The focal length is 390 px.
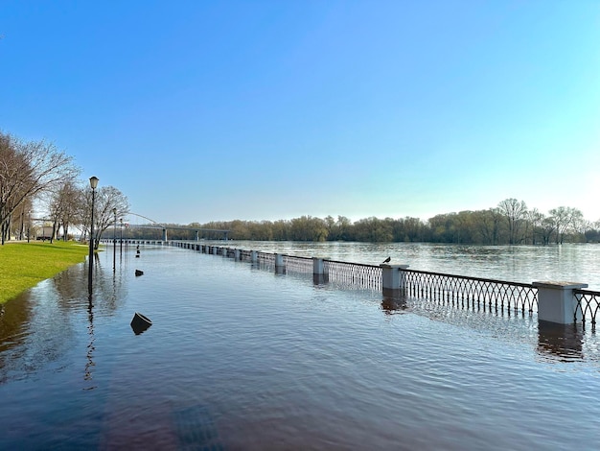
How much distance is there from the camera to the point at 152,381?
598cm

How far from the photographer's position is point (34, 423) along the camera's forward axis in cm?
461

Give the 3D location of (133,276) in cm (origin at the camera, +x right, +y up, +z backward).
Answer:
(-989, -305, -2291)

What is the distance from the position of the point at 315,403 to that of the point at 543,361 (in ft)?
15.7

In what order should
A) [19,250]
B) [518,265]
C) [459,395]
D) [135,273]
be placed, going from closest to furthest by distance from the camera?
1. [459,395]
2. [135,273]
3. [19,250]
4. [518,265]

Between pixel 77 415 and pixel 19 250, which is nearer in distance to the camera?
pixel 77 415

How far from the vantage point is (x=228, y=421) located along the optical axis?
4691 millimetres

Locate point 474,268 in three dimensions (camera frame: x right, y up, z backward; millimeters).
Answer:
(16215, -3954, -35719)

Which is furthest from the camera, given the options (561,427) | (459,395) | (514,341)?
(514,341)

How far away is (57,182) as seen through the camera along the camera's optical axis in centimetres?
3741

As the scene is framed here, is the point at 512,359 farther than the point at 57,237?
No

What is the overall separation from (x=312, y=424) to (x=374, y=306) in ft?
28.8

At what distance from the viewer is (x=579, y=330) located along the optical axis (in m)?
9.73

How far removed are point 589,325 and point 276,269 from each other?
2040 centimetres

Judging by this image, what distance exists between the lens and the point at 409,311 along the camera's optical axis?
40.5 feet

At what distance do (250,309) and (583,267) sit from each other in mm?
39527

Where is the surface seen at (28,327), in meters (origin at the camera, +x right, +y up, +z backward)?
(-6.67, -2.51, -9.46)

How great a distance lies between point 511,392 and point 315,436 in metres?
3.19

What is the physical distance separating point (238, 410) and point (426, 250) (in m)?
77.6

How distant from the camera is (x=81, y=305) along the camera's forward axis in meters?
12.8

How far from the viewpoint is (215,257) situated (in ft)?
150

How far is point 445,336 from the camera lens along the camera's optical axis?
907 centimetres

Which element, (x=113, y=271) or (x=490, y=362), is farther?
(x=113, y=271)
